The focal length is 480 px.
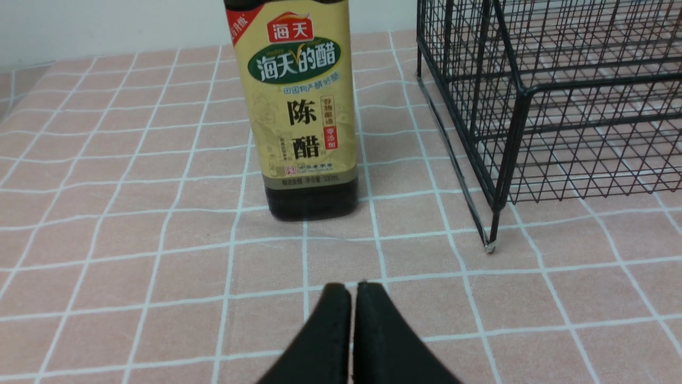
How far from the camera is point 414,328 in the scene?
0.261 m

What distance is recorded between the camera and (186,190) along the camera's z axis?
0.364m

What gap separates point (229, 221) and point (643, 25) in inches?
19.35

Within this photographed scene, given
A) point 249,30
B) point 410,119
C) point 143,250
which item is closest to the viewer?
point 249,30

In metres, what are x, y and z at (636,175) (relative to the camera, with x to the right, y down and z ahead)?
(0.206, -0.016, 0.339)

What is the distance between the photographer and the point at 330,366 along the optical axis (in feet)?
0.252

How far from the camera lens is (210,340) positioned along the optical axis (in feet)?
0.856

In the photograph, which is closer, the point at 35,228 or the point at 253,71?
the point at 253,71

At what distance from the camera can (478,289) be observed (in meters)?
0.279

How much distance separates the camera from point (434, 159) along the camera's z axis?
373 millimetres

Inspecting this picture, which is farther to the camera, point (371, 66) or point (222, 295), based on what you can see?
point (371, 66)

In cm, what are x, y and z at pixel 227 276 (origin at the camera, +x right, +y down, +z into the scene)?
(-7.1, 4.8, 29.5)

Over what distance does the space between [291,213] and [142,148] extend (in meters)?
0.173

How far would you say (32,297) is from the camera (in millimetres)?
290

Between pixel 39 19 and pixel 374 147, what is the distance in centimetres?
41.7

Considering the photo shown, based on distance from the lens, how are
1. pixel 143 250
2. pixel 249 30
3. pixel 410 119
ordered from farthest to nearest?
1. pixel 410 119
2. pixel 143 250
3. pixel 249 30

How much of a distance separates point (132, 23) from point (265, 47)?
1.278 feet

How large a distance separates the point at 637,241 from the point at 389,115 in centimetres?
21.6

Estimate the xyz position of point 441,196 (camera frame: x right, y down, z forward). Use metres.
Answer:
(0.070, -0.001, 0.340)

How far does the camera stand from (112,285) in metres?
0.295

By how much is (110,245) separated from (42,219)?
67mm

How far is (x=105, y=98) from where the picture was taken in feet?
1.591

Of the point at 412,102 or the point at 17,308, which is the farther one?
the point at 412,102
